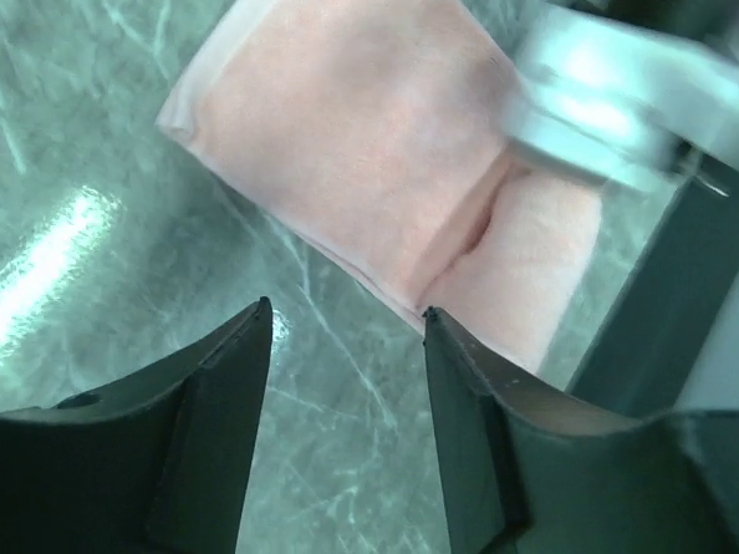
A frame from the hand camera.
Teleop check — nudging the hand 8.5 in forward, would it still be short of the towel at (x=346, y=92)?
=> no
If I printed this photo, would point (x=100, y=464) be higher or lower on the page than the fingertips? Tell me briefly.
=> Point (x=100, y=464) is lower in the photo.
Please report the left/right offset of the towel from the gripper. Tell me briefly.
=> About 0.3 in to the left, I think.
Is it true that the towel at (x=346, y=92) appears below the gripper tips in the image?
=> No.
